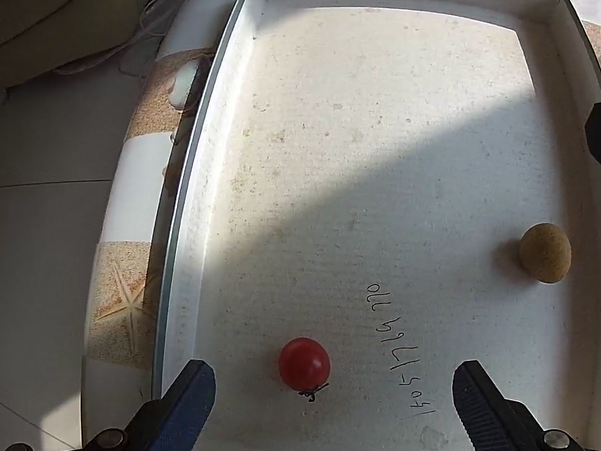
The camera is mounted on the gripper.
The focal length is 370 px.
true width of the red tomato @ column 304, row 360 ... 0.022 metres
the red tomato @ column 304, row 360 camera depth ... 0.142 metres
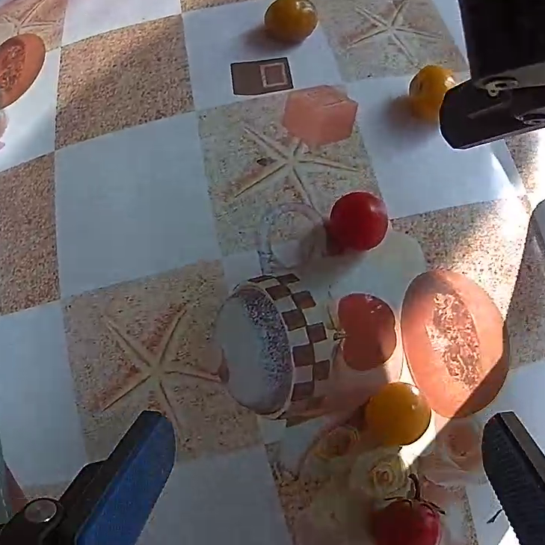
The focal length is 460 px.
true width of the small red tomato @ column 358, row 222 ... 0.020 metres
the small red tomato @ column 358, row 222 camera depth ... 0.153 metres
